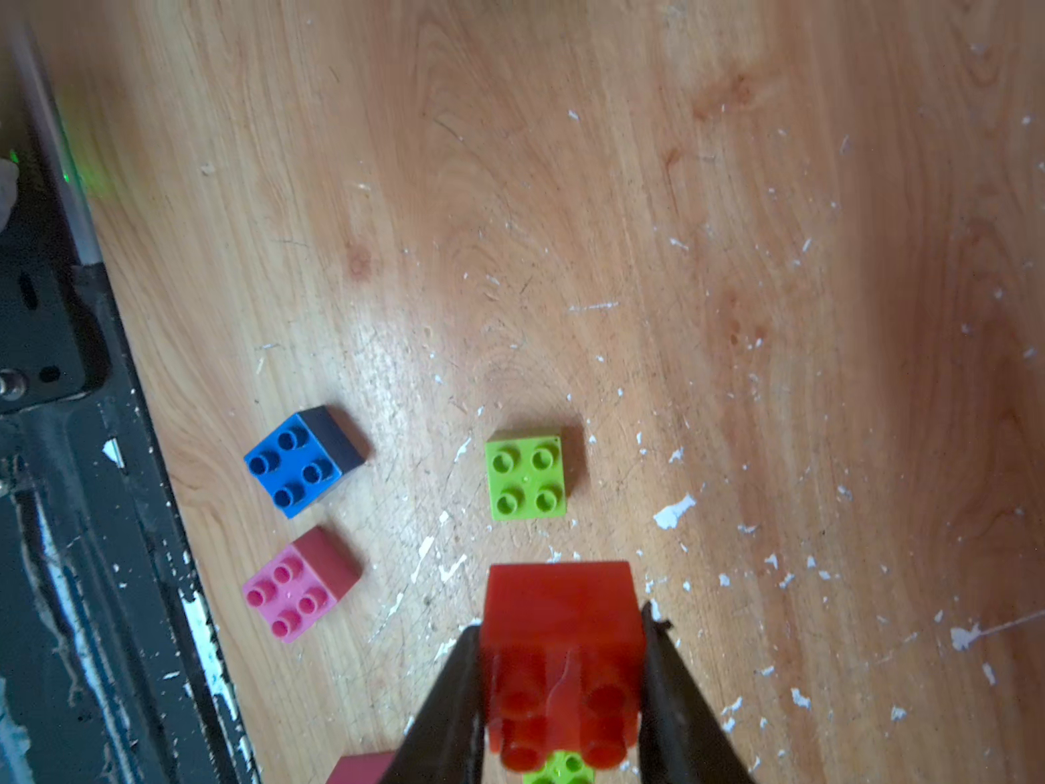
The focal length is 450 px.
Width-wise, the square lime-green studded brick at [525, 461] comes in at 31 millimetres.
